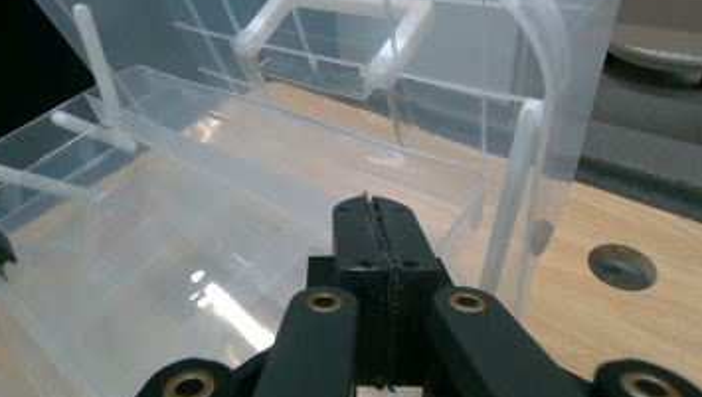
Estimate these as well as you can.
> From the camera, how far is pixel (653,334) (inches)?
12.6
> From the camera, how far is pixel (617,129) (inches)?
57.2
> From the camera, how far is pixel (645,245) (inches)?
14.9
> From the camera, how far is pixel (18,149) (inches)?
11.5
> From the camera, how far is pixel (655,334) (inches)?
12.6
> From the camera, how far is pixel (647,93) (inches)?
62.0
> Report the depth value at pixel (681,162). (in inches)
51.4
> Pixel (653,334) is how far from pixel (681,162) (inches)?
49.5
